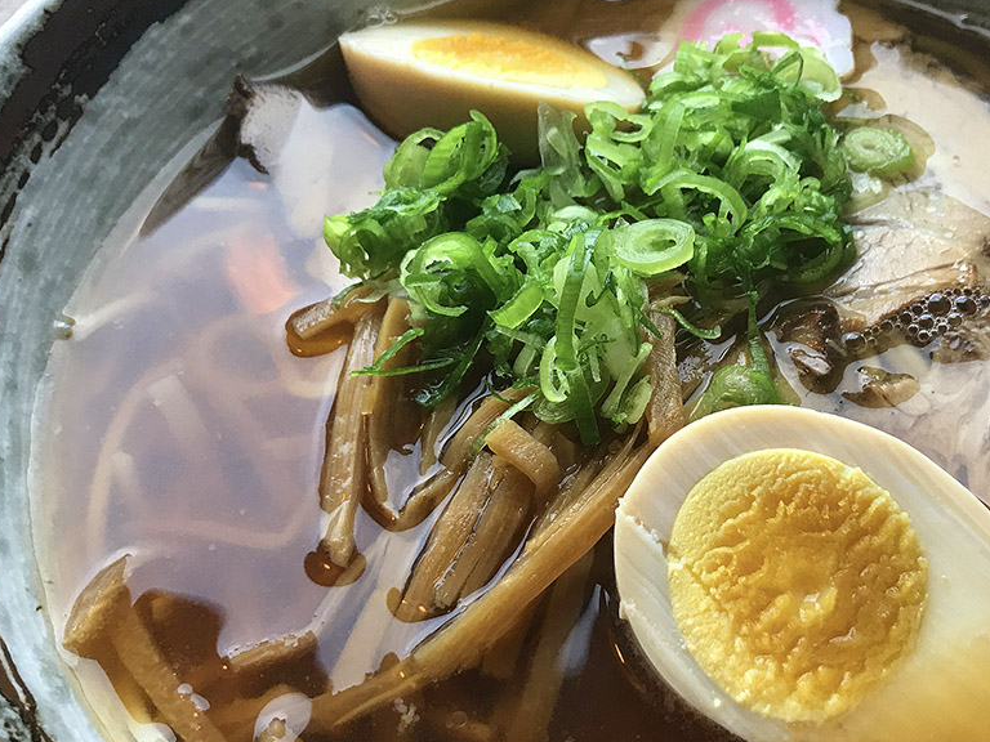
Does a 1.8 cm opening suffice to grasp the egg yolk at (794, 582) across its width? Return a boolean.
False

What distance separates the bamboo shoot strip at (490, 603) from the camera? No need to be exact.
That's 15 cm.

